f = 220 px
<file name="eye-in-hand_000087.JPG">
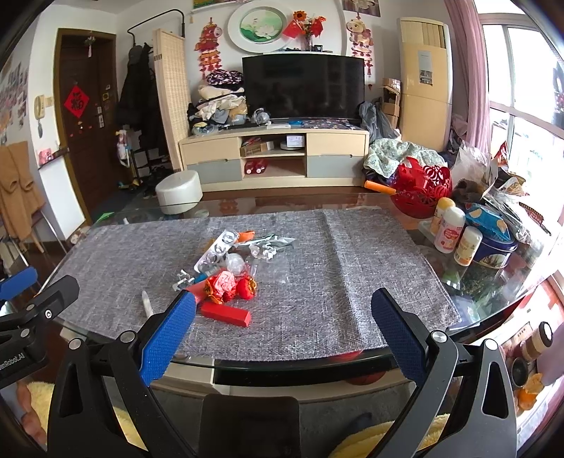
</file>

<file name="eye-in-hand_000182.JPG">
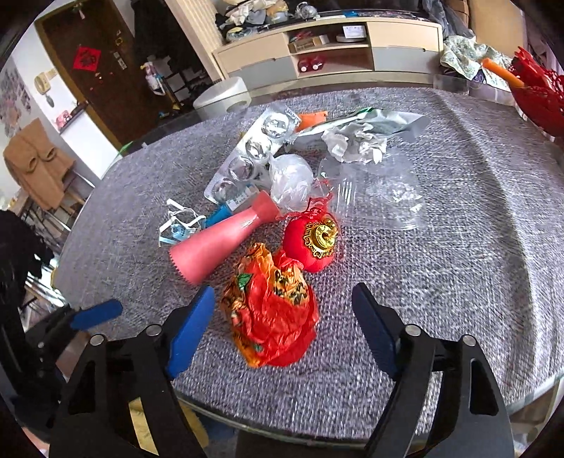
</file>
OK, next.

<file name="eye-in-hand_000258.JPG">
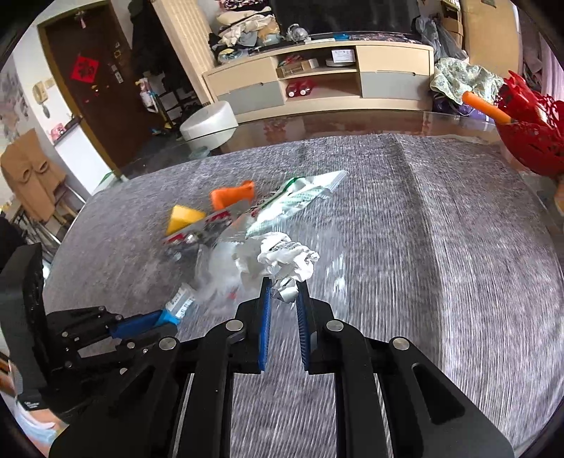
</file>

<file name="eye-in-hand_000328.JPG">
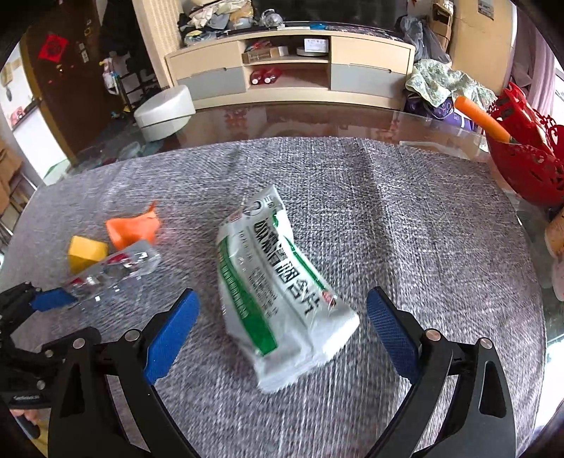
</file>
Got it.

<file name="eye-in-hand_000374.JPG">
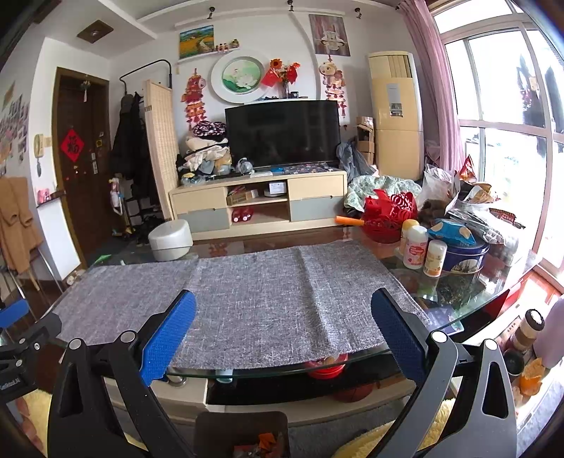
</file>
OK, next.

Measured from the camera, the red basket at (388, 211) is 61 centimeters away.
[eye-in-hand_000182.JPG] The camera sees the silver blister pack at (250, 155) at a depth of 18 centimeters.
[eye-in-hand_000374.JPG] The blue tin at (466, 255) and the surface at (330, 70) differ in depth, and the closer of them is the blue tin at (466, 255).
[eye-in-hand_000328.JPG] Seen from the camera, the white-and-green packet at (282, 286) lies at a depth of 11 centimeters.
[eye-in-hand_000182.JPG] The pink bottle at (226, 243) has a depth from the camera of 16 centimeters.
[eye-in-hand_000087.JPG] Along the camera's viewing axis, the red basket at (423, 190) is 46 centimeters out.
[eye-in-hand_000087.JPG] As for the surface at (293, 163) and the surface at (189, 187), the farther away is the surface at (293, 163).
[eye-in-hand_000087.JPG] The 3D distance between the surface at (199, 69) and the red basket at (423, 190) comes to 214 centimeters.
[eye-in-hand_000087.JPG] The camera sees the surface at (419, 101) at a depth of 132 centimeters.
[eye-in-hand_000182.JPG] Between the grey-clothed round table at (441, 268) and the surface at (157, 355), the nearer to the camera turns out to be the surface at (157, 355).
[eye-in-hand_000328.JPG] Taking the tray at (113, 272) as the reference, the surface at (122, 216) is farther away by 5 centimeters.
